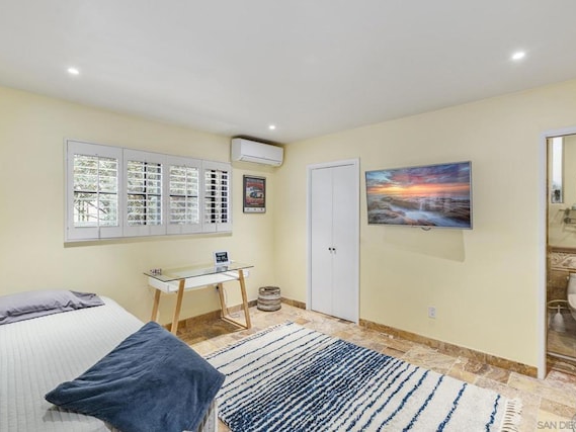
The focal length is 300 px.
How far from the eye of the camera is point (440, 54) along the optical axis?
6.58 ft

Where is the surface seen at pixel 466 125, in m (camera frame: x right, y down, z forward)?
(1.74, -0.88, 2.93)

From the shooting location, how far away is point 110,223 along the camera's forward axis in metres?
3.12

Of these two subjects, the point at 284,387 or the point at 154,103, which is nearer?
the point at 284,387

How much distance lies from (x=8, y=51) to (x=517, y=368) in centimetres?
463

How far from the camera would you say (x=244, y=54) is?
6.61 ft

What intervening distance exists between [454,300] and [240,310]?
2.76m

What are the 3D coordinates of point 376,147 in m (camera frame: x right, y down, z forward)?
(1.06, -0.83, 3.62)

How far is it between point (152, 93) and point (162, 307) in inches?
92.1

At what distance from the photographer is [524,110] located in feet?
8.53

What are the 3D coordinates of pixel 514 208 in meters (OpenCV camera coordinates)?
(2.01, -0.06, 2.66)

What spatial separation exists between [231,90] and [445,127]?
216cm

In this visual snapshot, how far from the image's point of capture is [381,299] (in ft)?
11.8

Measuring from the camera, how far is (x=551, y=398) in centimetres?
229

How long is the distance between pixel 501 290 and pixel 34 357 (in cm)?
358

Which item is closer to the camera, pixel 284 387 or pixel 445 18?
pixel 445 18

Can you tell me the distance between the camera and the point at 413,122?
130 inches

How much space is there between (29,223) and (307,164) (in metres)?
3.18

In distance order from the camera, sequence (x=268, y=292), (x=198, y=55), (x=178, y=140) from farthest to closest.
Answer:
(x=268, y=292) > (x=178, y=140) > (x=198, y=55)

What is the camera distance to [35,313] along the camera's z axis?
240 centimetres

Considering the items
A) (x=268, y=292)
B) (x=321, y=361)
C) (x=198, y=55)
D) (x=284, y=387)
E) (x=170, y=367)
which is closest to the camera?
(x=170, y=367)

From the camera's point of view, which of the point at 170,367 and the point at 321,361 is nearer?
the point at 170,367

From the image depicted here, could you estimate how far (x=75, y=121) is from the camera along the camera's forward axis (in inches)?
115
